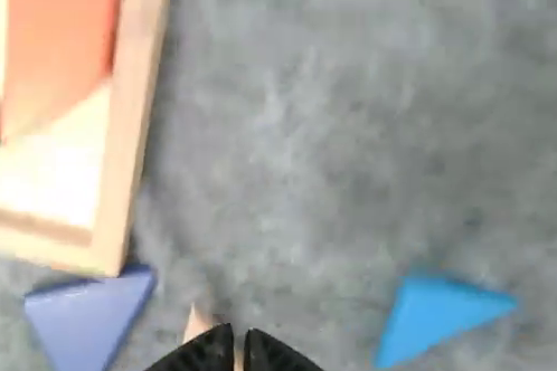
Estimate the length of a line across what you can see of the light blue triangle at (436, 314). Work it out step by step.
Actual span ~ 2.2 cm
Edges: (418, 275), (448, 338)
Span in the image = sqrt((448 - 418)**2 + (338 - 275)**2) = 70 px
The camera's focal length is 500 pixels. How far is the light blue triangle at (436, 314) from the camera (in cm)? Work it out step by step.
Depth = focal length * actual span / span in the image = 500 * 2.2 / 70 = 15.7 cm
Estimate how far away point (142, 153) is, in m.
0.145
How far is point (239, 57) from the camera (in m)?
0.138
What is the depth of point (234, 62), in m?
0.138
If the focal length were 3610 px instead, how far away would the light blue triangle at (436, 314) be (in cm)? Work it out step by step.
Depth = focal length * actual span / span in the image = 3610 * 2.2 / 70 = 113.5 cm
